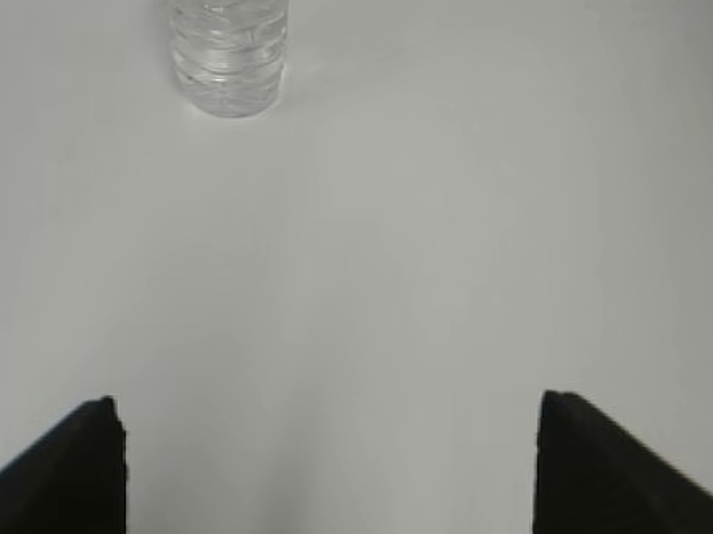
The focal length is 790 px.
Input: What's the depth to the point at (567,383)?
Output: ~14.7 in
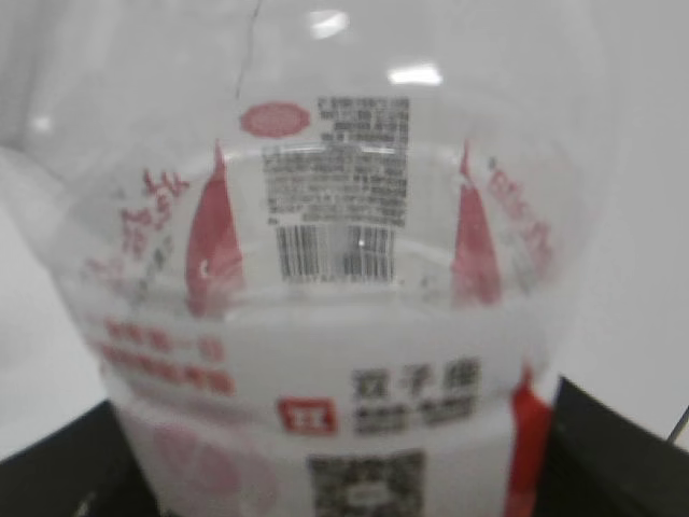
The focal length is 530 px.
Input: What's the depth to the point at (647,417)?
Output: ~11.0 in
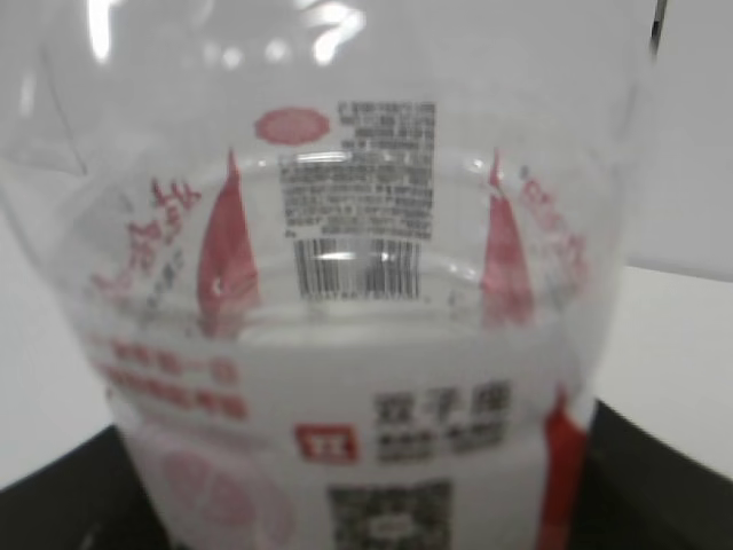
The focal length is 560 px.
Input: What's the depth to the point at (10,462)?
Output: ~8.0 in
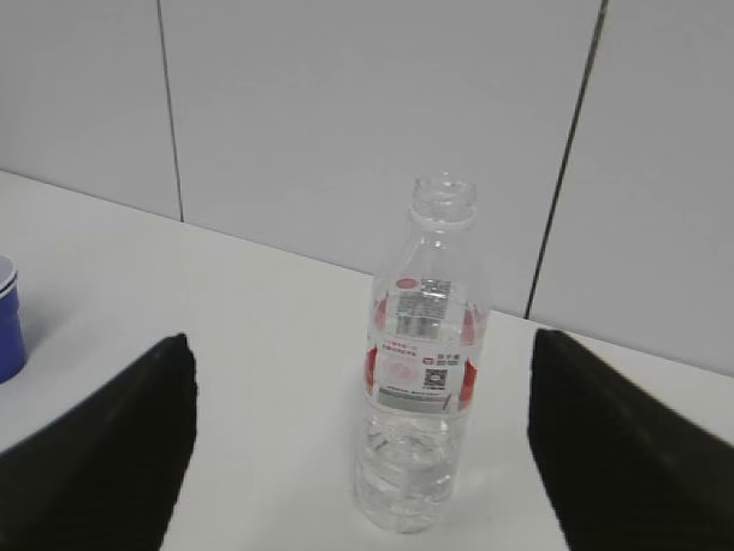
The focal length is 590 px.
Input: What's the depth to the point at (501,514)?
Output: ~14.4 in
